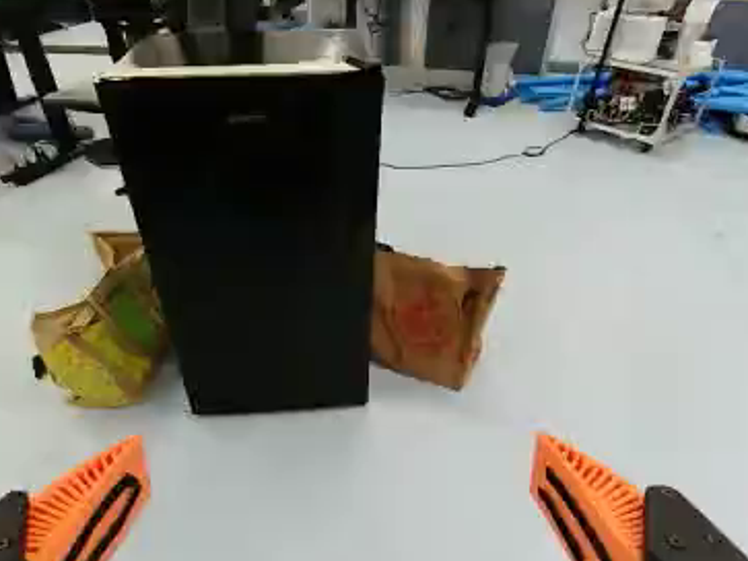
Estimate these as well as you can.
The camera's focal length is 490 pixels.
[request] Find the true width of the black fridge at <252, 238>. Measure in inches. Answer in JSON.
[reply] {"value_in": 17.8}
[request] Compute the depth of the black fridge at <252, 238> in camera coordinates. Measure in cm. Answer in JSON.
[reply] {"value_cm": 95.7}
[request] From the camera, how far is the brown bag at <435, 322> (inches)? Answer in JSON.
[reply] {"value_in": 51.7}
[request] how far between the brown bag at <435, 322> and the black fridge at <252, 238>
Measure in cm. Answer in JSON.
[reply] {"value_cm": 57.8}
